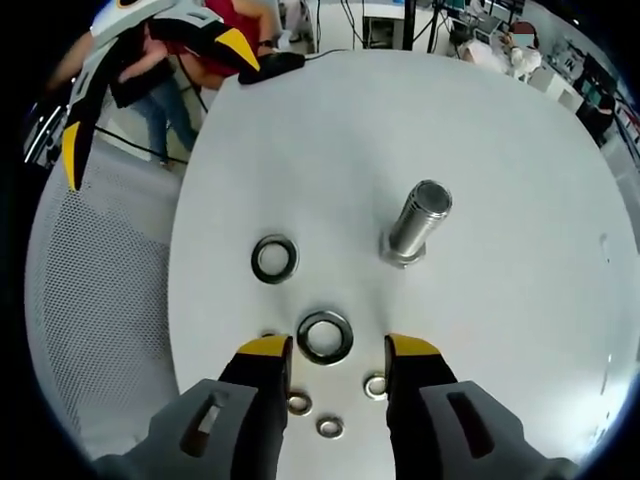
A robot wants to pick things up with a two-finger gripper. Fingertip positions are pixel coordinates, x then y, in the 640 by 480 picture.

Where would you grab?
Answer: [[383, 207], [443, 251]]

